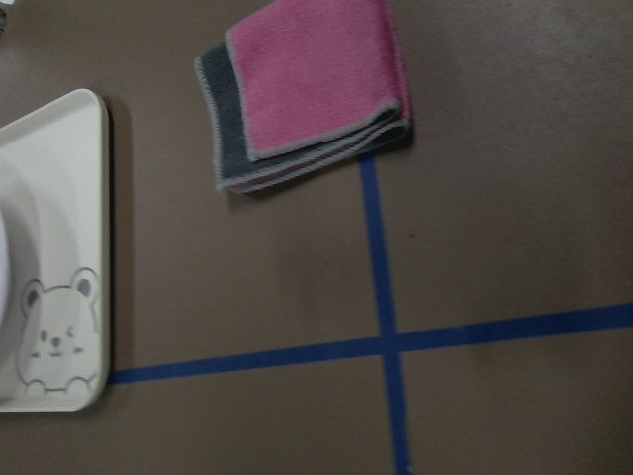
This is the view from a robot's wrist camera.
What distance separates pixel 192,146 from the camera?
Approx. 337 millimeters.

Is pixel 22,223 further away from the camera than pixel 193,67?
Yes.

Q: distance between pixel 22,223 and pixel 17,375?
Approx. 139 millimeters.

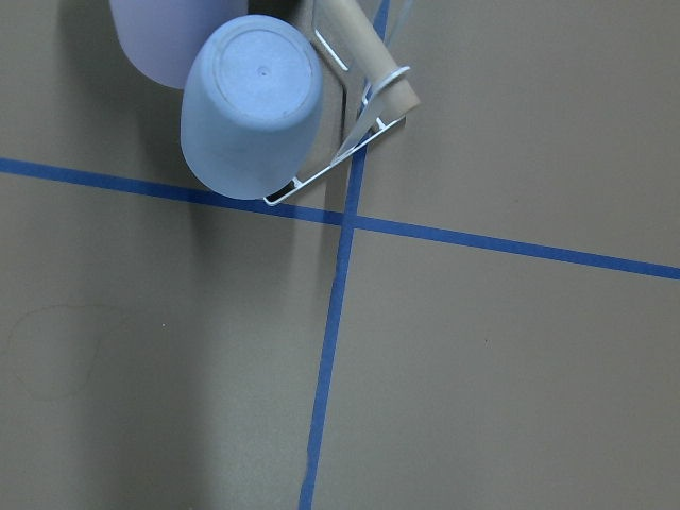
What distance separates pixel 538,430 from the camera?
Approx. 405 millimeters.

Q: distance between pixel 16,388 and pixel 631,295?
Approx. 486 millimeters.

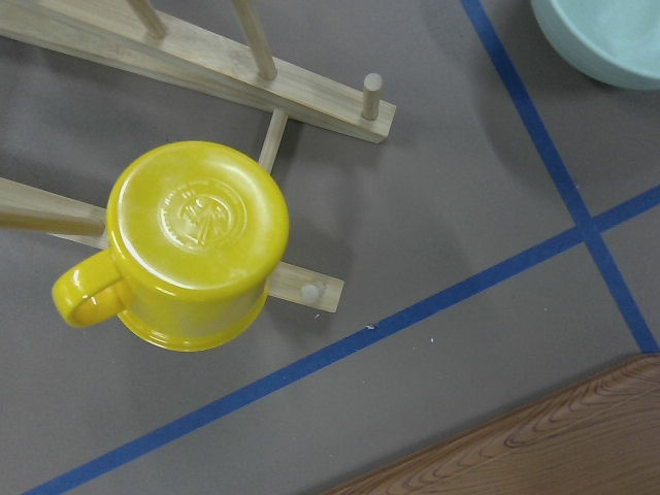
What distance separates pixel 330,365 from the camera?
Approx. 276 millimeters.

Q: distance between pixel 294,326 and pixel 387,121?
Approx. 127 millimeters.

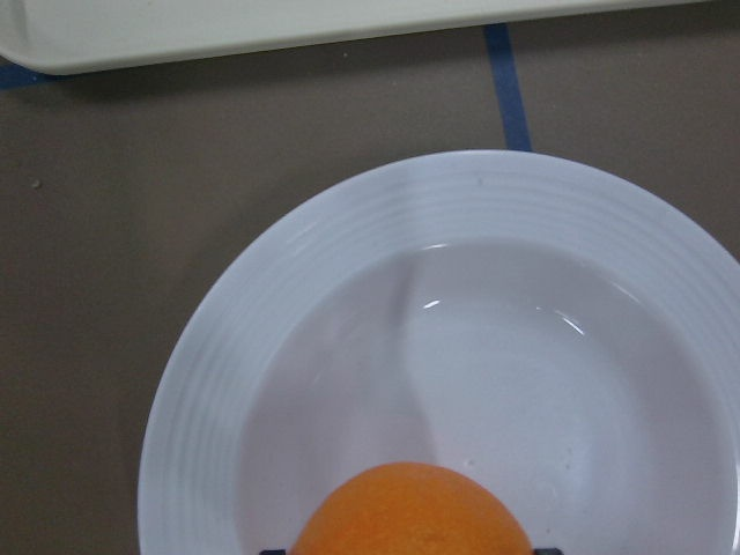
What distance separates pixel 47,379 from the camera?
Approx. 202 millimeters.

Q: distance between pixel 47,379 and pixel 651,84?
Approx. 266 millimeters.

